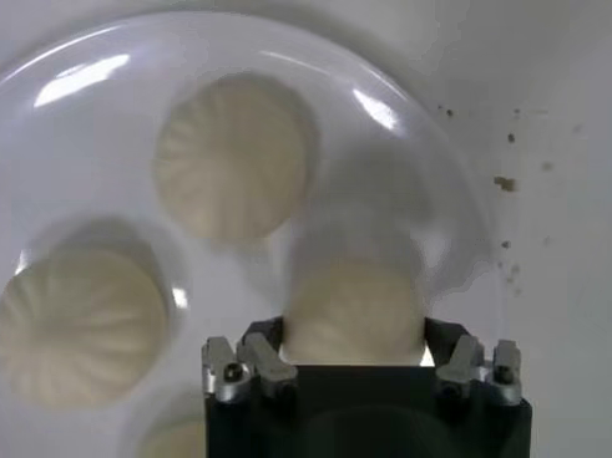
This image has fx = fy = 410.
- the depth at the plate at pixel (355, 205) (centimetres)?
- 23.8cm
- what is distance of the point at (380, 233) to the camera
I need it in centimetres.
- 24.0cm
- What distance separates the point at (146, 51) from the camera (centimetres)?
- 21.2cm
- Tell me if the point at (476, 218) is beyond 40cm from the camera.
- no
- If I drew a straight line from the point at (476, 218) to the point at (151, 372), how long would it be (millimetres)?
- 205mm
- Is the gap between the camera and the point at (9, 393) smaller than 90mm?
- no
